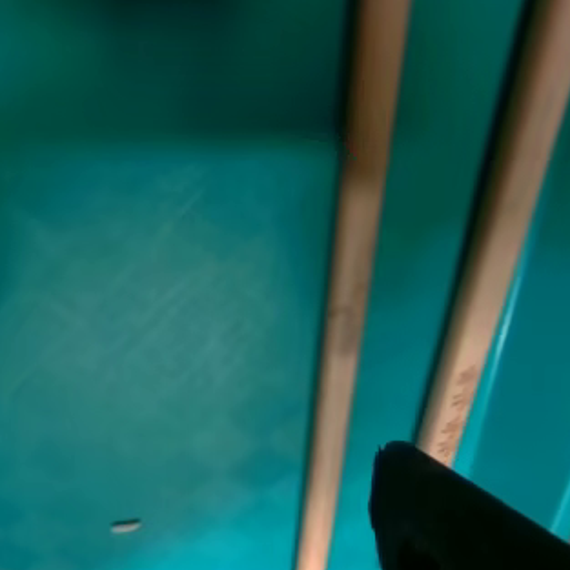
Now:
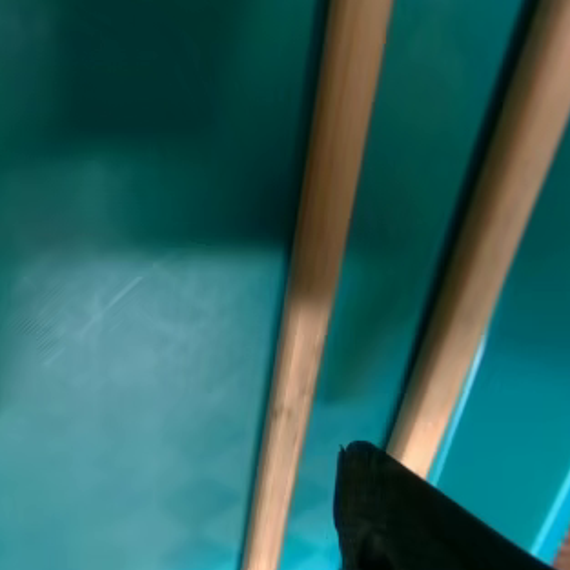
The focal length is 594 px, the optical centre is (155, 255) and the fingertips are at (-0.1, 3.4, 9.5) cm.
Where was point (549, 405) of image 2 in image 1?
out of view
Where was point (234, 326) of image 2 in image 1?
[295, 222]
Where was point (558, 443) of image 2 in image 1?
out of view
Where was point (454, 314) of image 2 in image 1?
[500, 204]
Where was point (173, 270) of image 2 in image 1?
[231, 169]
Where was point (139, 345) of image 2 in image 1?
[203, 251]
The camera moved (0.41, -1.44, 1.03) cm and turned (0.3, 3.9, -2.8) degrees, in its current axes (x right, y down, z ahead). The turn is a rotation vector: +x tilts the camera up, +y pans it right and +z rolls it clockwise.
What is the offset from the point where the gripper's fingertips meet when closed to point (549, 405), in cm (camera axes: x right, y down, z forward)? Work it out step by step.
In image 1: out of view, so can't triangulate
Estimated depth ≈ 9.7 cm
Right of the camera = (x - centre x) × depth / focal length = (549 - 155) × 9.7 / 594 = 6.4 cm
Down from the camera = (y - centre y) × depth / focal length = (405 - 255) × 9.7 / 594 = 2.4 cm
From the fingertips = (right, down, depth) - fingertips = (6.4, 2.4, 9.7) - (-0.1, 3.4, 9.5) = (6.5, -1.0, 0.2) cm
Between the fingers? no
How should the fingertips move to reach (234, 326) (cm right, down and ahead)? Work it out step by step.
In image 1: (295, 222)
Lens distortion: small
Corrected for the turn = (295, 222) rotated by (-0.3, -3.9, 2.8) degrees = (254, 231)
Parallax in y = 231 - 326 = -95 px
Pixels from centre = 231 - 255 = -24 px
Depth = (focal length × move down - pixels from centre × move ahead) / parallax = (594 × (-1.44) - (-24) × 1.03) / (-95) = (-855.36 - (-24.72)) / (-95) = -830.64 / (-95) = 8.7 cm
Right of the camera = (x - centre x) × depth / focal length = (234 - 155) × 8.7 / 594 = 1.2 cm
Down from the camera = (y - centre y) × depth / focal length = (326 - 255) × 8.7 / 594 = 1.0 cm
From the fingertips = (right, down, depth) - fingertips = (1.2, 1.0, 8.7) - (-0.1, 3.4, 9.5) = (1.3, -2.4, -0.8) cm
Between the fingers? no
